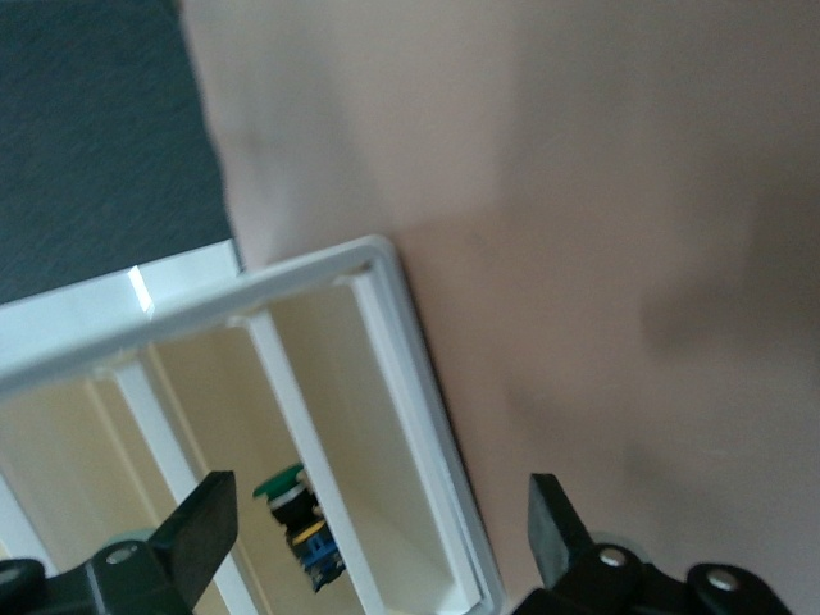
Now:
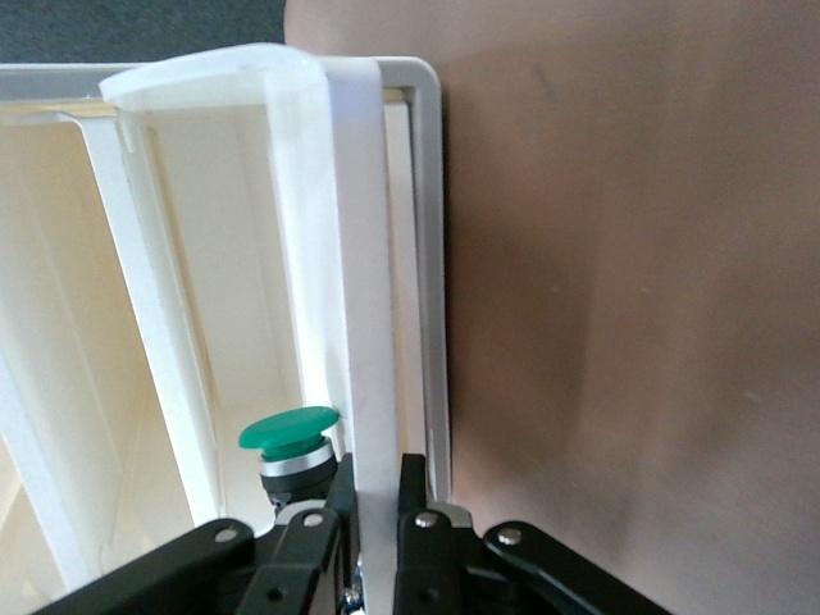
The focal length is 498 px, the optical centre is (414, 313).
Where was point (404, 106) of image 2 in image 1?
[370, 277]
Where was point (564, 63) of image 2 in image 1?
[492, 232]
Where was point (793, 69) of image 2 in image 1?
[648, 232]
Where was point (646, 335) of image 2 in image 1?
[623, 418]
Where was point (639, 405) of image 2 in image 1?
[639, 474]
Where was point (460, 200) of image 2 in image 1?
[437, 337]
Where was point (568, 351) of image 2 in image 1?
[568, 443]
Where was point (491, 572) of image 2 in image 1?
on the gripper
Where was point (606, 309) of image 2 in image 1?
[586, 404]
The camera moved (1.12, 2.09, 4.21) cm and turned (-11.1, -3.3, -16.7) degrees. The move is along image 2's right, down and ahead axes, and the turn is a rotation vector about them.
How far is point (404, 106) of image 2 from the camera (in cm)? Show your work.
Match in image 1: (370, 277)
Lens distortion: small
Without the rotation = (370, 277) rotated by (11.1, 3.3, 16.7) degrees = (424, 172)
Parallax in y = 172 - 106 = 66 px
Pixels from centre = 172 - 313 = -141 px
Depth = (focal length * move down - pixels from centre * move ahead) / parallax = (498 * 2.09 - (-141) * 4.21) / 66 = (1040.82 - (-593.61)) / 66 = 1634.43 / 66 = 24.8 cm
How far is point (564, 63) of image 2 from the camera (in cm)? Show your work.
Match in image 1: (492, 232)
Lens distortion: small
Without the rotation = (492, 232) rotated by (11.1, 3.3, 16.7) degrees = (562, 161)
Parallax in y = 161 - 63 = 98 px
Pixels from centre = 161 - 313 = -152 px
Depth = (focal length * move down - pixels from centre * move ahead) / parallax = (498 * 2.09 - (-152) * 4.21) / 98 = (1040.82 - (-639.92)) / 98 = 1680.74 / 98 = 17.2 cm
